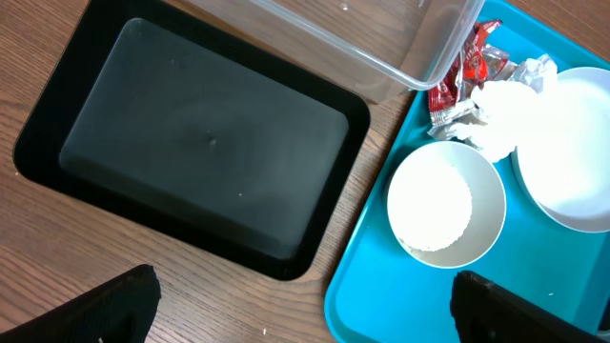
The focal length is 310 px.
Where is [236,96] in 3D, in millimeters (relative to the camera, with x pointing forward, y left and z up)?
(316, 71, 78)

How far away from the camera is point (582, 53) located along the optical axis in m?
0.356

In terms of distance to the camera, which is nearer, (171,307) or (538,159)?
(171,307)

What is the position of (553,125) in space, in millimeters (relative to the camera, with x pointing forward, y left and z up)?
(360, -290, 56)

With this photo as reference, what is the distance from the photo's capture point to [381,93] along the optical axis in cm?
31.1

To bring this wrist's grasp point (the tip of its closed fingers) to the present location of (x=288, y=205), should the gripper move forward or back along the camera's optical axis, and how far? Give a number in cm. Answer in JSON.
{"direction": "forward", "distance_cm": 22.4}

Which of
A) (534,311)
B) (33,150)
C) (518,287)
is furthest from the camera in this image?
(518,287)

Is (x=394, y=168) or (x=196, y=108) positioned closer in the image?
(x=196, y=108)

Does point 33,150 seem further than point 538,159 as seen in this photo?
No

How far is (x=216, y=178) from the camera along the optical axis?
311 mm

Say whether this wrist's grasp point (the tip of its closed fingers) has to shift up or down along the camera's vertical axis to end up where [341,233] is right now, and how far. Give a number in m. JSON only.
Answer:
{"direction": "down", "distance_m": 0.031}

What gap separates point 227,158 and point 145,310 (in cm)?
23.3

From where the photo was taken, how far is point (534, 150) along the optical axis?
1.163 feet

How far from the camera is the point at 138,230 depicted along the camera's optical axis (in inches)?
11.93

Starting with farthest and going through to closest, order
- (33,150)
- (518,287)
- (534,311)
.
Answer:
(518,287), (33,150), (534,311)

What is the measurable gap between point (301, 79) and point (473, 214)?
0.751 ft

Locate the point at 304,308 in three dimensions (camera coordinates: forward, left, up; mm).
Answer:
(321, 2, -141)

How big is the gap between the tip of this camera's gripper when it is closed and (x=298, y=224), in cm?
22.5

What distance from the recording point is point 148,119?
305 millimetres

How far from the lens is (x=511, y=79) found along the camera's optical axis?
330 mm

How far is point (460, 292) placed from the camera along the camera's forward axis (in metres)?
0.091

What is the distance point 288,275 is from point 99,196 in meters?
0.198

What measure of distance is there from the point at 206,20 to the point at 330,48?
146 millimetres

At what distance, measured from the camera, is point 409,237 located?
324 millimetres

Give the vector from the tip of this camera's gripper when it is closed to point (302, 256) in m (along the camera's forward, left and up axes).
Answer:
(0.216, 0.003, -0.051)

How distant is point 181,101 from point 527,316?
31.5 centimetres

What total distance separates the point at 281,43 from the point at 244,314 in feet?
0.892
